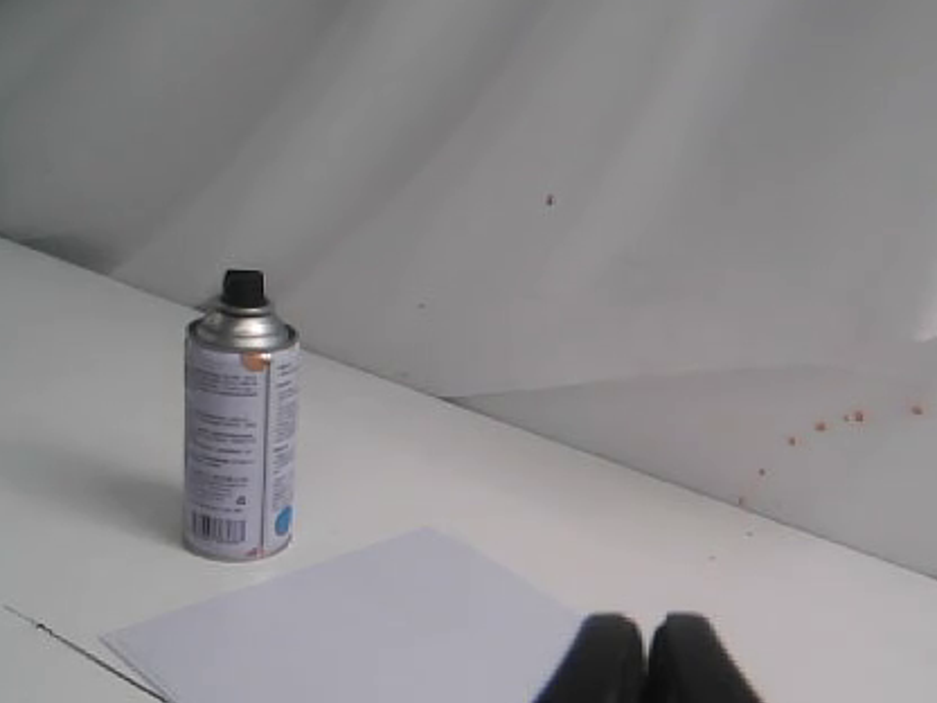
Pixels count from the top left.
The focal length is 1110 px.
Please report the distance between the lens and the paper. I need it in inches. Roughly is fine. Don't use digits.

twenty-two inches

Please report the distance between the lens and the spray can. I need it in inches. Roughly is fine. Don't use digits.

twenty-four inches

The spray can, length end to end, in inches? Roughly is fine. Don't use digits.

seven inches

